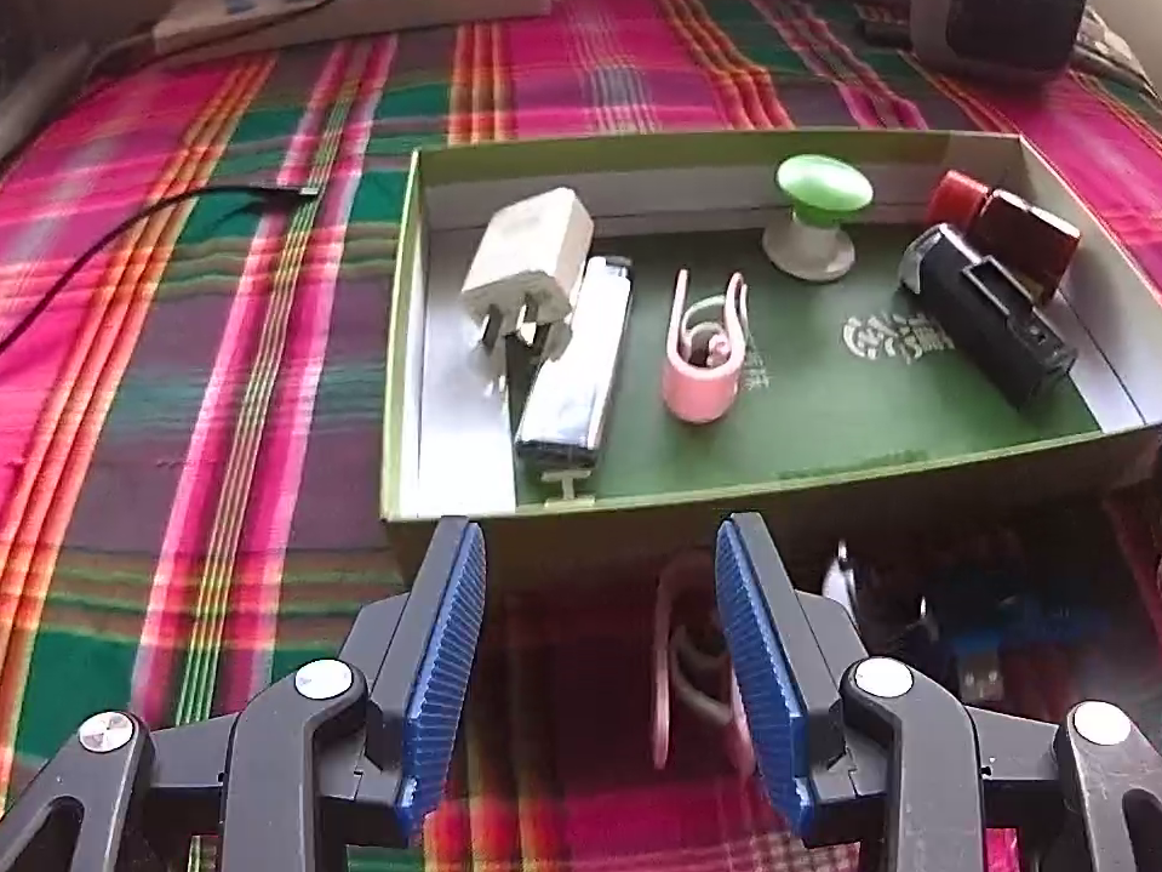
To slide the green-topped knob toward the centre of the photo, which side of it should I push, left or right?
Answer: right
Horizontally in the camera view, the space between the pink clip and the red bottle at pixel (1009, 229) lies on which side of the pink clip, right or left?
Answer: right
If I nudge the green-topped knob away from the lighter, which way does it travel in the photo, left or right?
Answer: right
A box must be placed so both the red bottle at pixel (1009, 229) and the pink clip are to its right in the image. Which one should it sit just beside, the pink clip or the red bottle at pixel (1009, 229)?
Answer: the pink clip
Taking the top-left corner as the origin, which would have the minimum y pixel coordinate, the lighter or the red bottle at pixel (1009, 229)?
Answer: the red bottle
